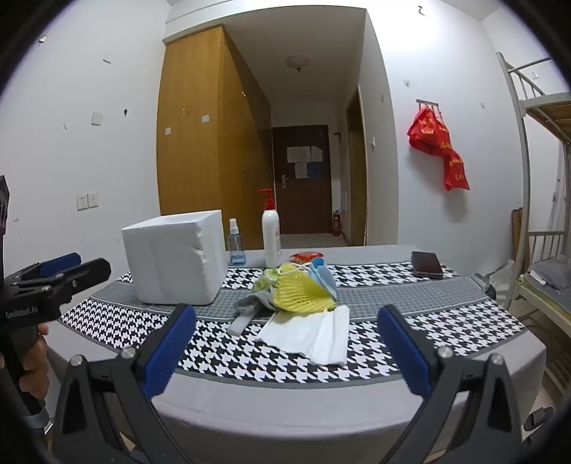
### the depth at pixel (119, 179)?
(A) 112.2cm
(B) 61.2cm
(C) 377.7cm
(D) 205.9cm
(A)

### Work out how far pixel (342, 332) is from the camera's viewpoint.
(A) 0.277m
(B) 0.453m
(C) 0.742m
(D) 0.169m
(A)

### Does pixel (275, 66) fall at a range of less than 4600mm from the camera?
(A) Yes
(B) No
(A)

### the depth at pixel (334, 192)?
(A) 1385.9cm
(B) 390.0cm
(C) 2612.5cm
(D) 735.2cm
(B)

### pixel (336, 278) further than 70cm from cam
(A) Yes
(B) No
(B)

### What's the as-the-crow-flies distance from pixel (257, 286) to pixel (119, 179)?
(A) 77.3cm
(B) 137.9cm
(B)

